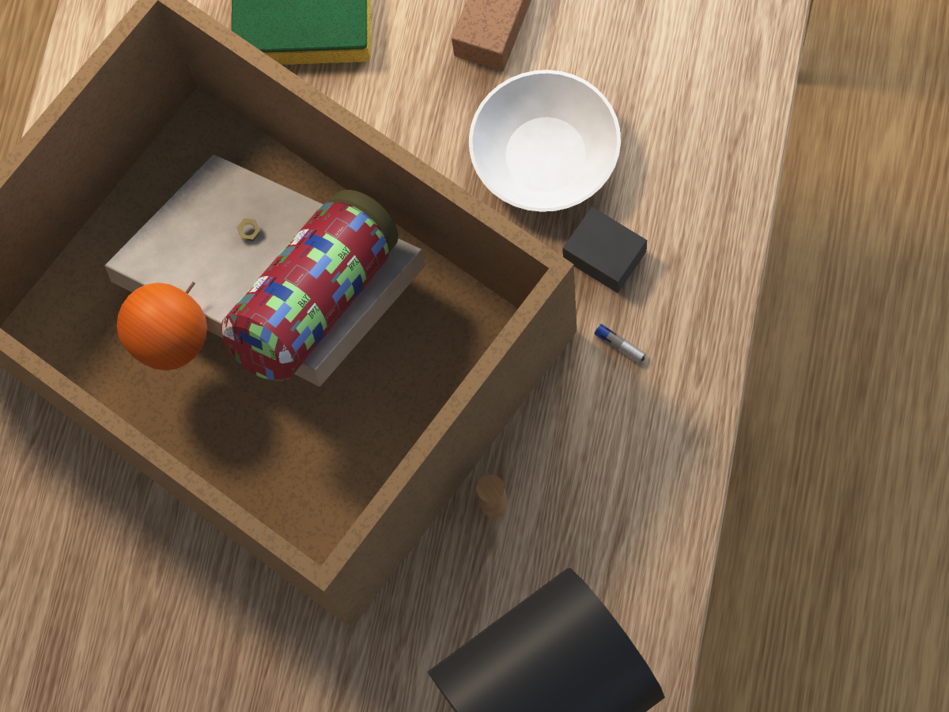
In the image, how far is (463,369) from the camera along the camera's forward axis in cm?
171.7

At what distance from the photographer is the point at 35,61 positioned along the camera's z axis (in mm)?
2558

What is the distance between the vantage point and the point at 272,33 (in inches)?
69.97

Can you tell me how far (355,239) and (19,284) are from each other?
0.312m

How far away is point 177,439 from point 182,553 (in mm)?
93

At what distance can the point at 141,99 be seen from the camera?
67.74 inches

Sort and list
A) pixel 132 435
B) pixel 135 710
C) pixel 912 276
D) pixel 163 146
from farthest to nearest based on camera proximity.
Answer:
pixel 912 276 > pixel 163 146 > pixel 135 710 > pixel 132 435

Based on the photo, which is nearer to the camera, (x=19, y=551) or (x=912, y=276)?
(x=19, y=551)

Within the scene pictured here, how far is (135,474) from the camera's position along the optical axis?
171.2 cm

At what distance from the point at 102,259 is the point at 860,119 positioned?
1.058 meters

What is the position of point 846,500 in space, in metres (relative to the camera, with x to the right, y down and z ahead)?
(0.411, 0.160, 2.350)

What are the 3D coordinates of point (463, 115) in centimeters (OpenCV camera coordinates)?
(-1.0, -20.1, 178.1)

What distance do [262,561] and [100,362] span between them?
8.62 inches

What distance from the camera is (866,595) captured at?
7.610 ft

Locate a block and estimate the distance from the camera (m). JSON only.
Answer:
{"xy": [605, 249], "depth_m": 1.710}

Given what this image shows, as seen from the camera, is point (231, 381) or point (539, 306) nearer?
point (539, 306)

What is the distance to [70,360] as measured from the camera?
173.9 centimetres

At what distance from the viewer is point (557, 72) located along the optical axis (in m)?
1.749

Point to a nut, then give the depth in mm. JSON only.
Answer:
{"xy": [248, 222], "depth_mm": 1689}
